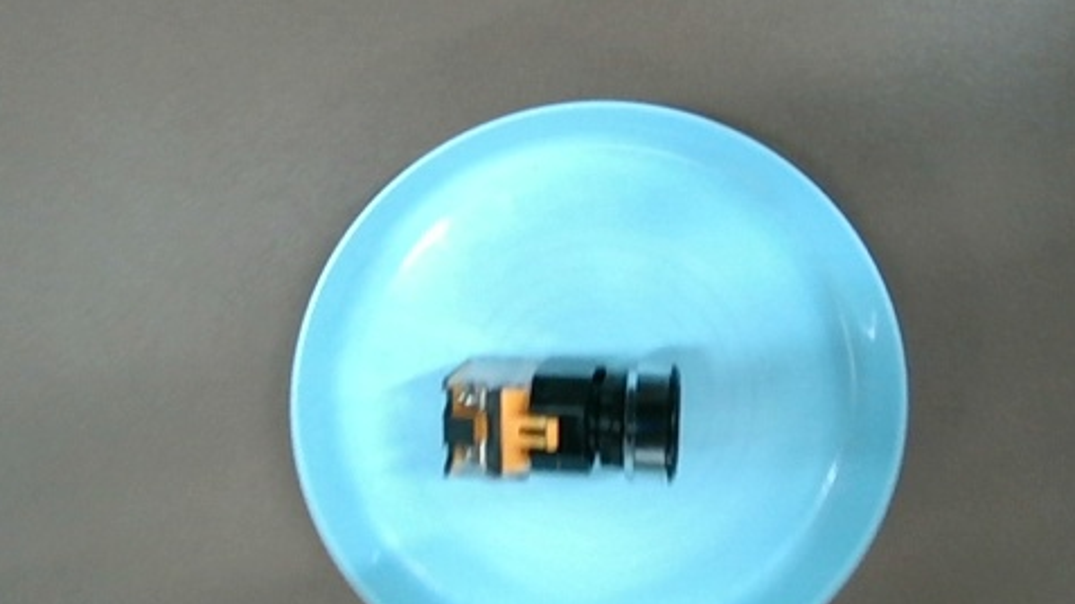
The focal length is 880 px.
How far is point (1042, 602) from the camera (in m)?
0.299
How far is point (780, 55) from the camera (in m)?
0.266
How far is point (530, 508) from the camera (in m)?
0.282
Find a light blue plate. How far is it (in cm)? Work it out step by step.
Position in the image: (609, 231)
Edge pixels: (291, 402), (904, 402)
Span in pixels = 904 − 291 = 613 px
True span ≈ 18.7 cm
Depth = focal length × true span ÷ span in pixels = 880 × 18.7 ÷ 613 = 26.8 cm
